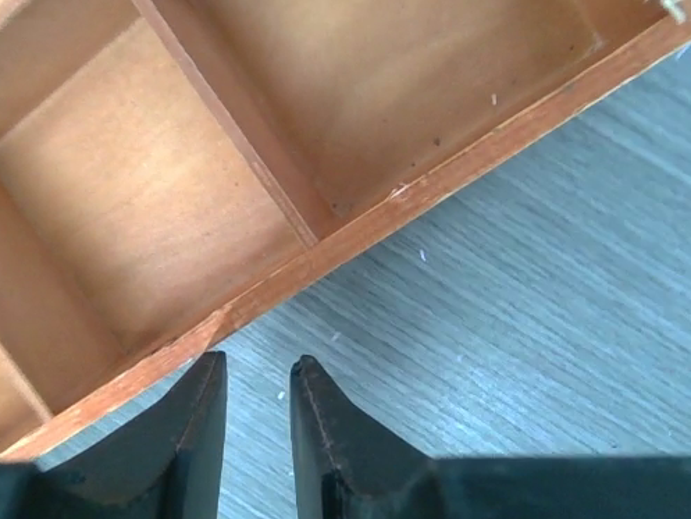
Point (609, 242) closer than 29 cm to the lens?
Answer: Yes.
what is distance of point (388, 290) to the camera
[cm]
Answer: About 18.0 cm from the camera.
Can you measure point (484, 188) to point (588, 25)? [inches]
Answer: Just about 1.8 in.
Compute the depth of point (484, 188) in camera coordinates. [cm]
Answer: Around 17.3 cm.
